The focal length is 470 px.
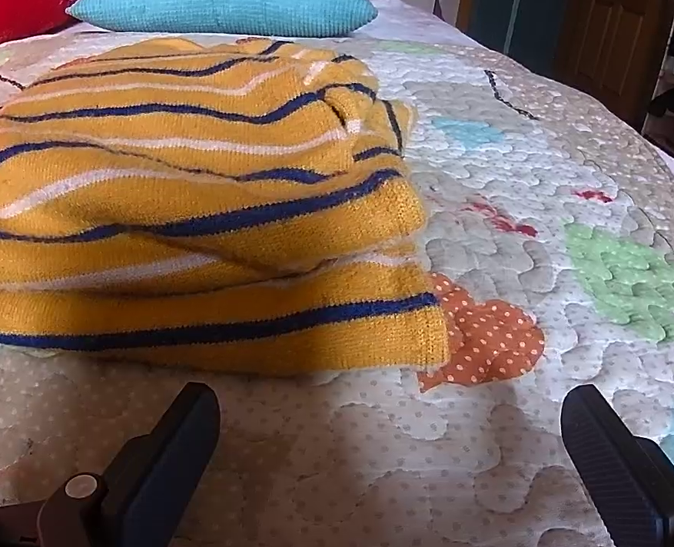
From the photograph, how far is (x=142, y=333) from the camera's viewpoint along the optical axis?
0.437 feet

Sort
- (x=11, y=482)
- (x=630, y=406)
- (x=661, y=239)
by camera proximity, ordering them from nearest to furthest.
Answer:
1. (x=11, y=482)
2. (x=630, y=406)
3. (x=661, y=239)

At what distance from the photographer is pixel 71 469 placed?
0.106 m

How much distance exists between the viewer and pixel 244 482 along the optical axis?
113mm

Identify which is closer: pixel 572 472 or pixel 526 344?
pixel 572 472

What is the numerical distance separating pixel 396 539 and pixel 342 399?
0.045 metres

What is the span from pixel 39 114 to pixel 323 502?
0.192 metres

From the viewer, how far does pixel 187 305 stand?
139 mm

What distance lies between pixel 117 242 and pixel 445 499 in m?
0.122

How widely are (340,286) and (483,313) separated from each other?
61 millimetres

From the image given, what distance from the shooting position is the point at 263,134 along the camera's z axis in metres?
0.185

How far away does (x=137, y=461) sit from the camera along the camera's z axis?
0.078 m

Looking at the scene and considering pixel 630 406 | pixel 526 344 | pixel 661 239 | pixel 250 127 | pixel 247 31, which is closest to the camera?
pixel 630 406

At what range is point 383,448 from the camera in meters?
0.123

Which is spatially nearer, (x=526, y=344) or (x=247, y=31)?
(x=526, y=344)

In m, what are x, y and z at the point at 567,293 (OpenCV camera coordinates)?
(0.096, 0.009, 0.181)

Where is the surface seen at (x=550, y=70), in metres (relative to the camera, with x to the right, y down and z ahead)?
(1.501, -1.460, 2.906)

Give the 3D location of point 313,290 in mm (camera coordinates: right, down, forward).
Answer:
(-7, 5, 142)

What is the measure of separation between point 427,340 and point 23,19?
36.00 inches

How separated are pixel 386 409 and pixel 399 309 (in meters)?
0.030

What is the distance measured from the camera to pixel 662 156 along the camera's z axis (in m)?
0.333

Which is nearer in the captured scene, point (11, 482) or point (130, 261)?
point (11, 482)

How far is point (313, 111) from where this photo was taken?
0.600ft
